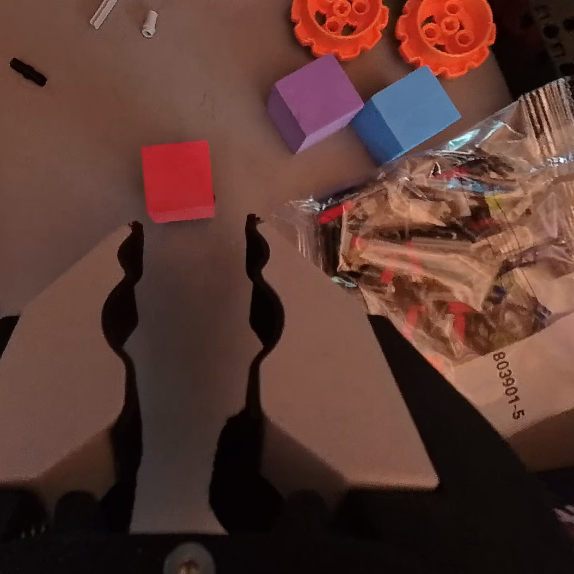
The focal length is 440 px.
the spot at pixel 157,241 z distance from camera - 18.3 cm
the spot at pixel 67,190 range from camera - 17.5 cm
the spot at pixel 462,249 to the spot at pixel 336,342 dist - 12.6 cm
distance between the spot at pixel 157,241 and the spot at pixel 540,117 - 15.8 cm
the spot at pixel 541,21 depth (from camera) - 18.9 cm
less depth (the spot at pixel 513,186 vs the spot at pixel 336,342) - the spot at pixel 336,342
depth reading for the spot at pixel 540,117 - 19.1 cm
the spot at pixel 462,249 range from camera - 19.9 cm
